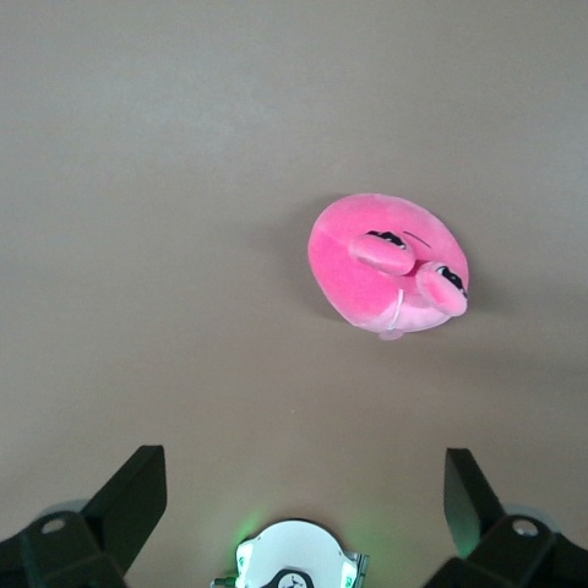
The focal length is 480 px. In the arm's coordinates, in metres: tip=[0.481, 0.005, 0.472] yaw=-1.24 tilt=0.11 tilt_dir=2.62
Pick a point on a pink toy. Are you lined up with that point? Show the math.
Pink toy: at (387, 263)
Going straight down, the gripper lands at: (353, 305)
Gap right in the image ≈ 0.034 m
Gap up in the image ≈ 0.050 m
Image right, in the arm's axes = (cos(yaw), sin(yaw)) = (cos(-1.24), sin(-1.24)) = (0.325, -0.946)
Image up, in the arm's axes = (-sin(yaw), cos(yaw)) = (0.946, 0.325)
Move = gap right × image right + gap up × image up = 0.034 × (0.325, -0.946) + 0.050 × (0.946, 0.325) = (0.058, -0.016) m
Goal = tip + move = (0.481, 0.005) + (0.058, -0.016) = (0.539, -0.011) m
Length of the move = √(0.058² + (-0.016)²) = 0.060 m
Lined up (within 0.02 m)? 0.060 ≥ 0.02, so no
